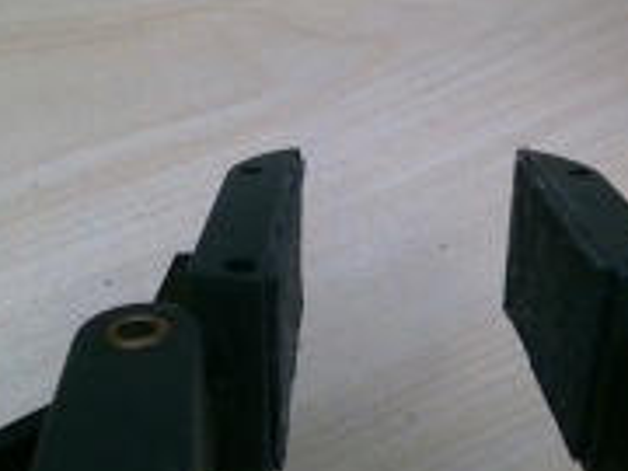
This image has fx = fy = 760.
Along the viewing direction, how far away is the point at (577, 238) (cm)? That's 8.5 centimetres.
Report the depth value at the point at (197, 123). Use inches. 6.2 inches.
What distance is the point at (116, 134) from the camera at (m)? Roughly 0.156 metres from the viewpoint.
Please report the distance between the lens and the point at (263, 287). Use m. Around 0.079 metres.
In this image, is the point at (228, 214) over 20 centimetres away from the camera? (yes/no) no
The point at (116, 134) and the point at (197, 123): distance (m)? About 0.016 metres apart.
